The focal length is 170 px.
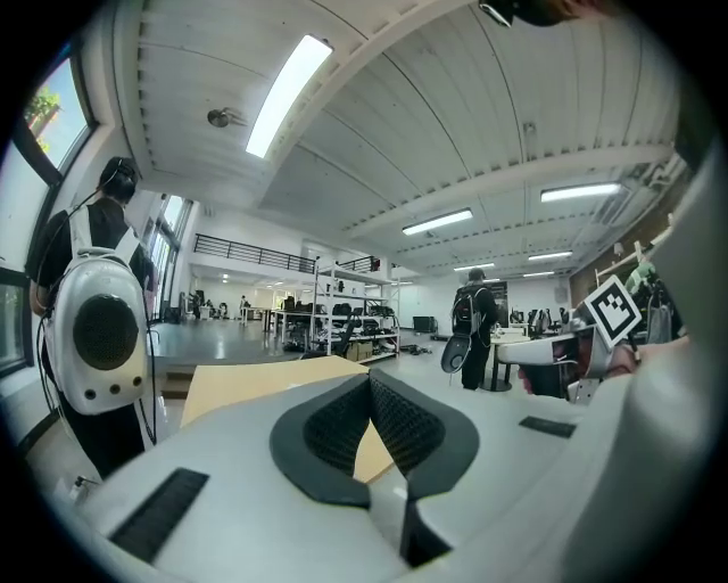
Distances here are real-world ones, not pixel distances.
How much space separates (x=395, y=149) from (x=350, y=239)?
7.604 ft

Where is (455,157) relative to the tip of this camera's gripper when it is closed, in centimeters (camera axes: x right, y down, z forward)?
(102.7, -157.7, 142.3)

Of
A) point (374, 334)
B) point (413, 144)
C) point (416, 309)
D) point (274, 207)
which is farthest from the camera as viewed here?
point (416, 309)

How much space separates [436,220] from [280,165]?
2179 millimetres

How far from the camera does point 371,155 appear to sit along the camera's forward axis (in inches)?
64.61

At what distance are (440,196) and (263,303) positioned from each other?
5.22 metres

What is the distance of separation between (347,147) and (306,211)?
4.949 ft

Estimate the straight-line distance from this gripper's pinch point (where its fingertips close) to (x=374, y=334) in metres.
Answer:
3.47

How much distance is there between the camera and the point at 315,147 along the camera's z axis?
4.953ft

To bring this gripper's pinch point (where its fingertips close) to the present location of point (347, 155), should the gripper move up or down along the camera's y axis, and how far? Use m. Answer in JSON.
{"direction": "up", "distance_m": 1.595}

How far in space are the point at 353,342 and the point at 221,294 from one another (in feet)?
14.09

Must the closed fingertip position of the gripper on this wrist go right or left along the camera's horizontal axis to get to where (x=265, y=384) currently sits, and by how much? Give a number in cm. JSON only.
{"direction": "left", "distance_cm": 48.6}

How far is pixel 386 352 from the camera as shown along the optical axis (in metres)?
3.66

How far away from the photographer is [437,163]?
1664mm

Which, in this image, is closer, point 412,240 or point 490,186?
point 490,186

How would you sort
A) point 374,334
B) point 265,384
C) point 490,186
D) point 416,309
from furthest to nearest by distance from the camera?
point 416,309
point 374,334
point 490,186
point 265,384

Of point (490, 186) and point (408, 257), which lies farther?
point (408, 257)

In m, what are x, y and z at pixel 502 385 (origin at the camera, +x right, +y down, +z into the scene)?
(2.040, 1.395, 1.962)

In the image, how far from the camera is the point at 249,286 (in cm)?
464.0

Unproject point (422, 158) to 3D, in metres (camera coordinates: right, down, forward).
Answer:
(0.666, -1.523, 1.635)

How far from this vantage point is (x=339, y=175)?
1.98m

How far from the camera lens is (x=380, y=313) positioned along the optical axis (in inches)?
143.90

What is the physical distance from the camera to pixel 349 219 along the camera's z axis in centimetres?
311.0

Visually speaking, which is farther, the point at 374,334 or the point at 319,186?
the point at 374,334

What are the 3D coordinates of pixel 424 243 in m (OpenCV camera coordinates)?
(1.486, -1.192, 4.025)

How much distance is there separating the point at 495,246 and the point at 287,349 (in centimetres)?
542.5

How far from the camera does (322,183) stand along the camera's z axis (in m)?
2.14
